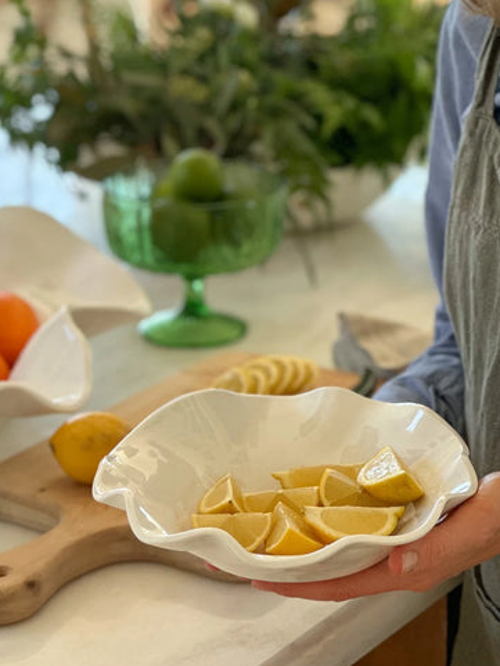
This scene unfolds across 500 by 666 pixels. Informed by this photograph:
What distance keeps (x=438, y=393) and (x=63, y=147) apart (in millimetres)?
714

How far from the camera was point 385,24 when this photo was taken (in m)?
1.69

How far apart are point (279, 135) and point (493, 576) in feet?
2.23

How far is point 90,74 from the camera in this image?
163cm

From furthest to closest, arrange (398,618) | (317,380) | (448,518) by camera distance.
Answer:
(317,380)
(398,618)
(448,518)

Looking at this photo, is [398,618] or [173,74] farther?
[173,74]

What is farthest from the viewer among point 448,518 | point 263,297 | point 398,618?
point 263,297

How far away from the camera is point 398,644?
1.17m

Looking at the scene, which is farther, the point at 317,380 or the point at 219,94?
the point at 219,94

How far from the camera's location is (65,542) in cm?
97

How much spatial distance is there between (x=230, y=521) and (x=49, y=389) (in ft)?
1.06

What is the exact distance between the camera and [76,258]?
52.0 inches

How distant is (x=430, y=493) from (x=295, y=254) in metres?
0.88

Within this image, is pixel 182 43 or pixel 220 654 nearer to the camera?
pixel 220 654

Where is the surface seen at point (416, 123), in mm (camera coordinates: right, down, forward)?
(204, -257, 1664)

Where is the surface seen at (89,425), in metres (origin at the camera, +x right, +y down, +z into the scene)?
(-0.12, 0.07, 1.05)

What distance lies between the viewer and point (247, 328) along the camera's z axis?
1466mm

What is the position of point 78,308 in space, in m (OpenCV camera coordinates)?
(-0.16, -0.02, 1.24)

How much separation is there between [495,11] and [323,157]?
0.62 meters

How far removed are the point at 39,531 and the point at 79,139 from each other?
71 centimetres

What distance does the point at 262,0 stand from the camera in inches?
68.3

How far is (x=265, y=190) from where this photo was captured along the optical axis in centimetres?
144

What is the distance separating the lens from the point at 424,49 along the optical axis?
1665mm
